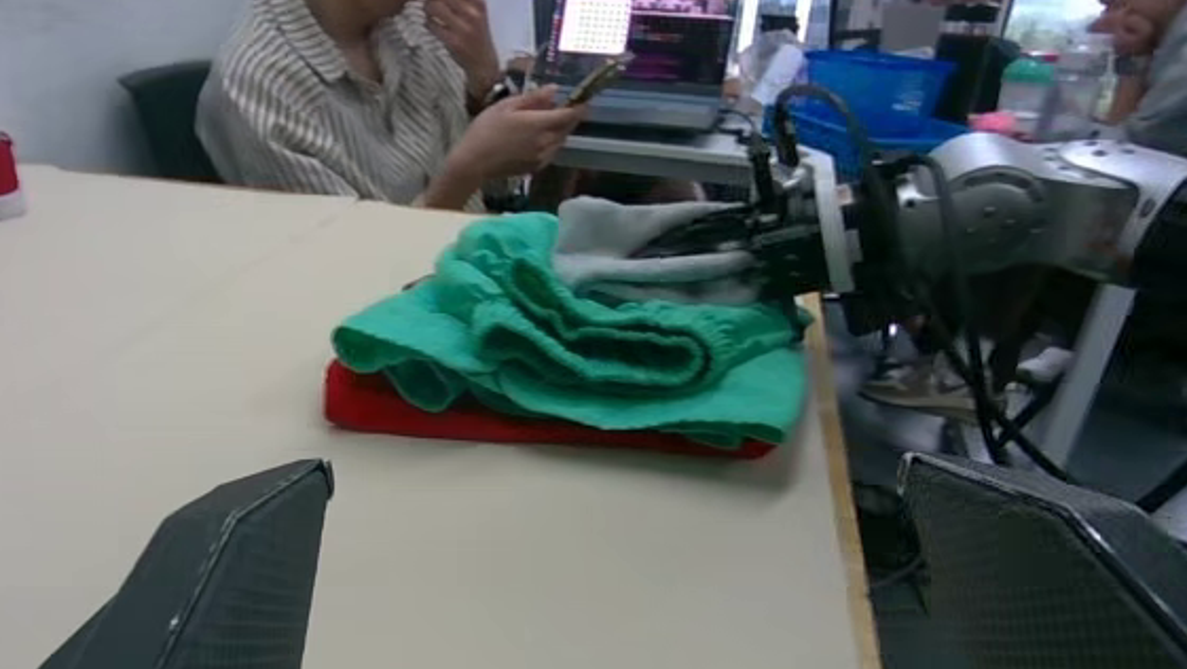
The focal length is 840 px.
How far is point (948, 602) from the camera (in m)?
0.091
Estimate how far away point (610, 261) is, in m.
0.448
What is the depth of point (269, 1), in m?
0.919
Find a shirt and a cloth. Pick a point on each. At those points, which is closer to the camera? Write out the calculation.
Shirt: pixel (286, 119), depth ≈ 91.4 cm
Cloth: pixel (489, 331), depth ≈ 37.8 cm
Comparison: 37.8 < 91.4
Closer to the camera: cloth
